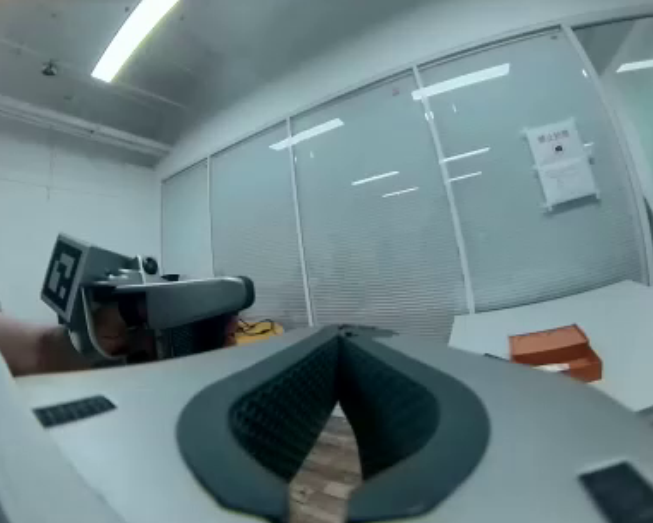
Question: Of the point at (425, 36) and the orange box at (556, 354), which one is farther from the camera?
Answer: point at (425, 36)

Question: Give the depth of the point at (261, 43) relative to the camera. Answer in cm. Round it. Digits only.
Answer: 202

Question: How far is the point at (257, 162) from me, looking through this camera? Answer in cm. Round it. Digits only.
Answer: 212

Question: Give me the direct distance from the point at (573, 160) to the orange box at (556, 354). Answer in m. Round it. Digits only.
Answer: 1.12

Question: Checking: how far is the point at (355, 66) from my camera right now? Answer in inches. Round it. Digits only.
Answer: 62

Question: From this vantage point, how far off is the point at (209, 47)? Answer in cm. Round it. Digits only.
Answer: 211

